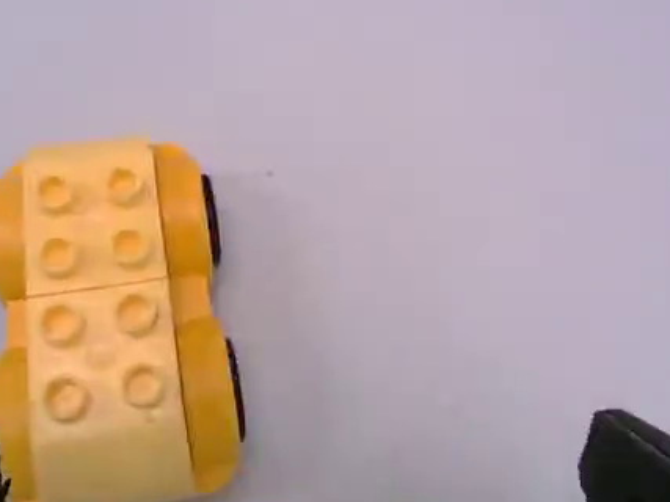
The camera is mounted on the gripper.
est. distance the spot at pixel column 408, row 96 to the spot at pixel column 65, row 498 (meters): 0.166
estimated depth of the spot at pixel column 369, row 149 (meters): 0.211
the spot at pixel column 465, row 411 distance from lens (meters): 0.185
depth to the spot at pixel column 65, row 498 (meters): 0.130
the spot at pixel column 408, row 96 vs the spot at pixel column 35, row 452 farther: spot at pixel column 408, row 96
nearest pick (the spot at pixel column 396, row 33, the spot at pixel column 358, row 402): spot at pixel column 358, row 402
